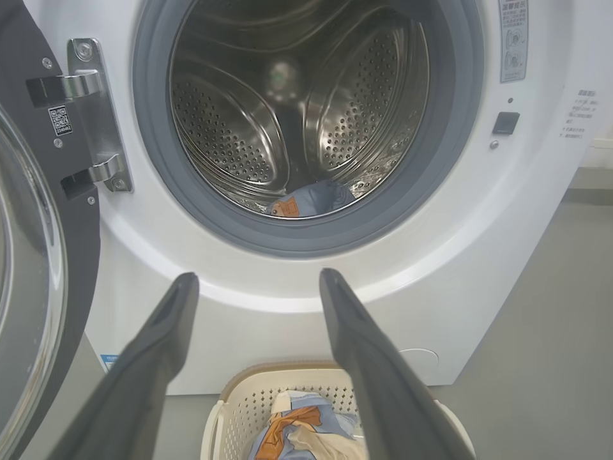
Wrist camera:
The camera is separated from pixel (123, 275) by 35.1 cm.
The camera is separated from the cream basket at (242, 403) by 42.5 cm.
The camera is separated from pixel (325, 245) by 39.6 cm.
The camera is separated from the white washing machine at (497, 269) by 43.1 cm.
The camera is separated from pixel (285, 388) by 45.2 cm.
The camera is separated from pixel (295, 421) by 42.3 cm.
